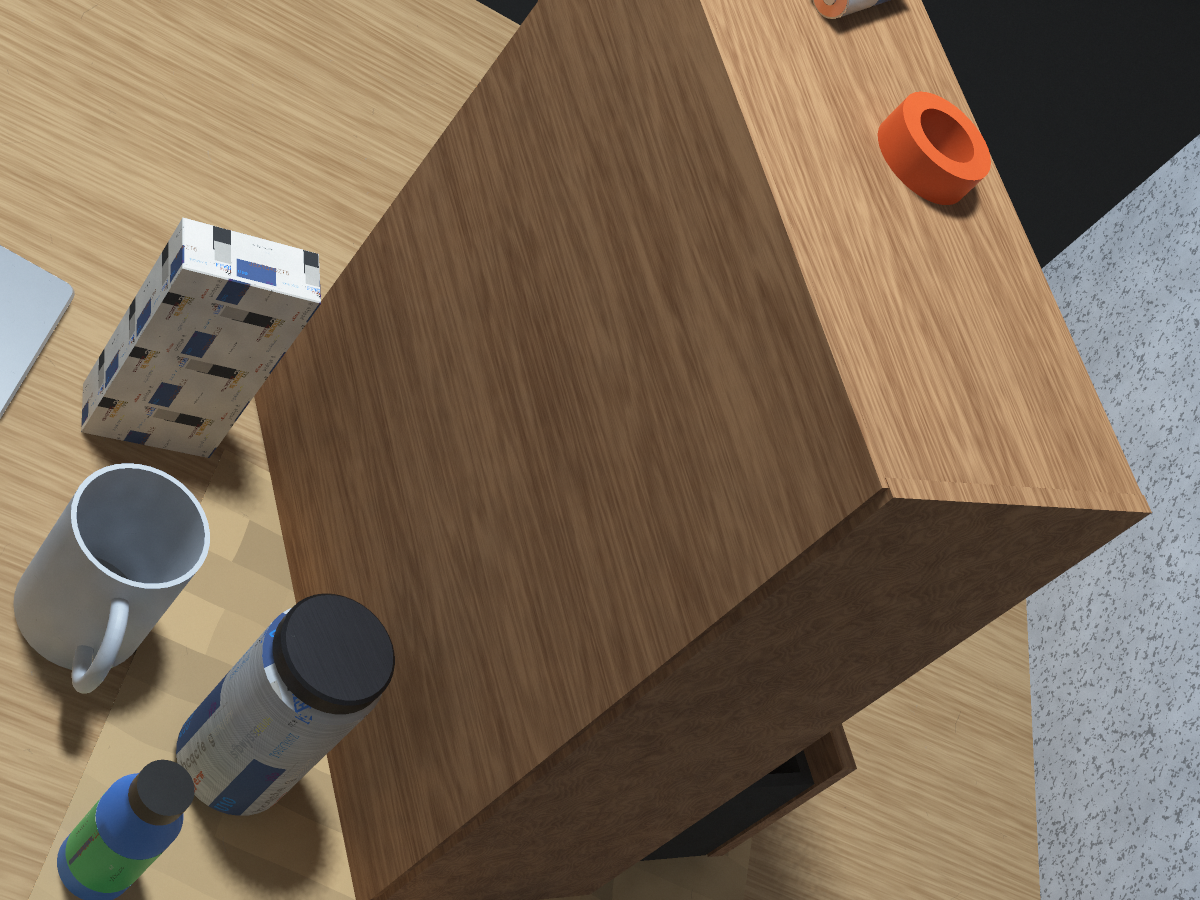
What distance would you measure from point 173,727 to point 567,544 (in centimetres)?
30.0

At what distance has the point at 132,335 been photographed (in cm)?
107.7

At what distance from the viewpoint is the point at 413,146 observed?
4.714ft

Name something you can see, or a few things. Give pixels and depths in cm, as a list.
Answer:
- box [200, 339]: 107.1 cm

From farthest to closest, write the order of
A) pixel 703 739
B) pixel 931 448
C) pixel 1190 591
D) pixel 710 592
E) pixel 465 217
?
pixel 1190 591 → pixel 465 217 → pixel 703 739 → pixel 710 592 → pixel 931 448

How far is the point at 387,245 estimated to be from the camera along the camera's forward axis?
3.543ft

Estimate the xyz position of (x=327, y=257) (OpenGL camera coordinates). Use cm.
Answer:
(-19.6, 13.9, -132.5)

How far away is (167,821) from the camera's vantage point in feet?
3.02

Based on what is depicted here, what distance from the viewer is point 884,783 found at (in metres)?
1.34

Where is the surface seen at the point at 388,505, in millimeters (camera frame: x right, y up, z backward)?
(-122, -32, -1061)

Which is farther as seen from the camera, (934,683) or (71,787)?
(934,683)

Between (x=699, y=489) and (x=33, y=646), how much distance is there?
435 mm

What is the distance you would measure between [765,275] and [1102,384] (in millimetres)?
865

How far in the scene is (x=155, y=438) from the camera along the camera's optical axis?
1150mm

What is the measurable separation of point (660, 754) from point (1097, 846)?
53.1cm

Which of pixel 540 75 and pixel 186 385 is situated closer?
pixel 540 75

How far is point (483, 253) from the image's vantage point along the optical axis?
99.0cm

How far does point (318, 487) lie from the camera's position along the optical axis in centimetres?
113.6
